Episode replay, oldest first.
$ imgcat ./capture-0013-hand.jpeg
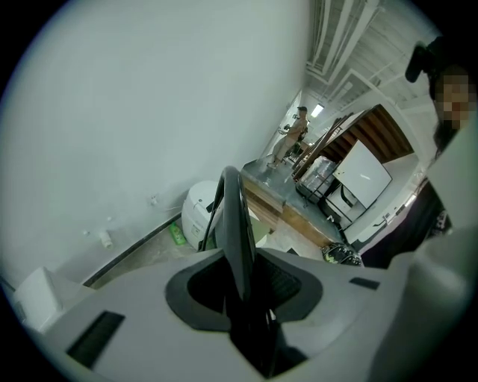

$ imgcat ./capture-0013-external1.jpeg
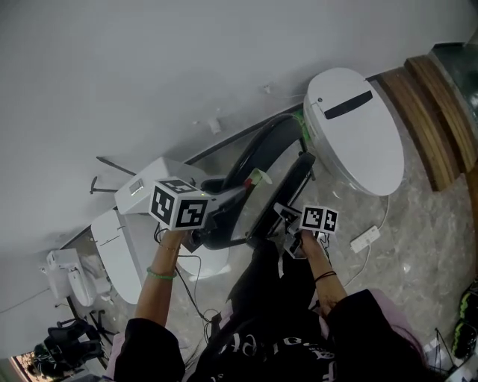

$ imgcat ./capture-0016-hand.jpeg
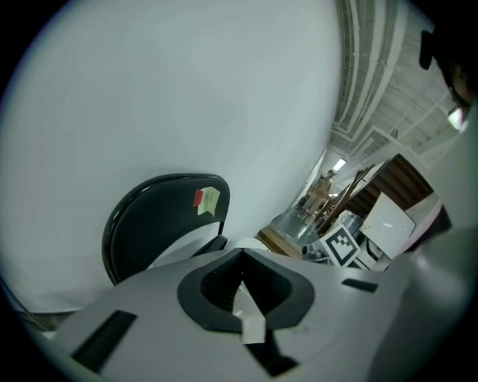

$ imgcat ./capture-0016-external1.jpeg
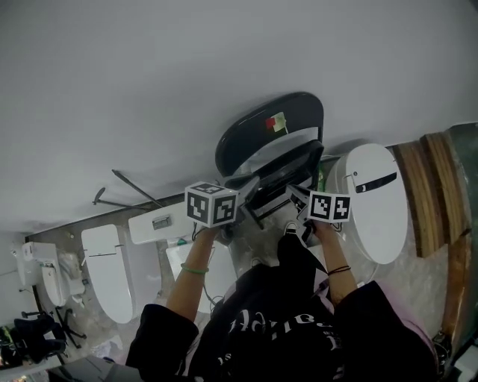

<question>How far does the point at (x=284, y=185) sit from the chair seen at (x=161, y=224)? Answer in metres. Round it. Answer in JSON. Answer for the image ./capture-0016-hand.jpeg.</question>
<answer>{"answer_m": 1.2}</answer>
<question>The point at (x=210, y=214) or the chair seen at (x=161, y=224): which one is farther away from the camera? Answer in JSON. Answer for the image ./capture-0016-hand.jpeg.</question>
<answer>{"answer": "point at (x=210, y=214)"}</answer>
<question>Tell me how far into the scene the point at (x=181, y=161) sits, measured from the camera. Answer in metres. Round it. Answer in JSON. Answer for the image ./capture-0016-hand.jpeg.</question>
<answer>{"answer_m": 0.3}</answer>
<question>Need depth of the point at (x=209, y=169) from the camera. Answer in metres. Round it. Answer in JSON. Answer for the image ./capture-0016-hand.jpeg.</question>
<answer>{"answer_m": 0.4}</answer>
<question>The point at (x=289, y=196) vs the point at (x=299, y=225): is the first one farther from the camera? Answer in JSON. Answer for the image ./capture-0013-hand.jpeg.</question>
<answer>{"answer": true}</answer>
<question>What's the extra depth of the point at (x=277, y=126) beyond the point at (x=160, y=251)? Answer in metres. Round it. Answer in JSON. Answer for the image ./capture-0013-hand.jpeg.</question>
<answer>{"answer_m": 1.6}</answer>
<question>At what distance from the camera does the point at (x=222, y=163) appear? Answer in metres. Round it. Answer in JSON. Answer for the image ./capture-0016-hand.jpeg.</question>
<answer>{"answer_m": 0.4}</answer>
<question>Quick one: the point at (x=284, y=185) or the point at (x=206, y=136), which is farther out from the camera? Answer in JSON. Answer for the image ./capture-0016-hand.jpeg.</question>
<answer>{"answer": "point at (x=284, y=185)"}</answer>
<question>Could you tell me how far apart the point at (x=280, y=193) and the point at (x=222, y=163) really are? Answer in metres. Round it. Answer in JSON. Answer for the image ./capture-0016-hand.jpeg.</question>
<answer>{"answer_m": 1.1}</answer>
